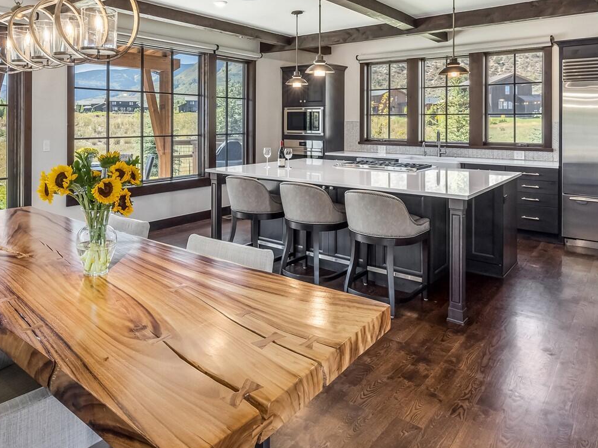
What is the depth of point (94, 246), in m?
1.826
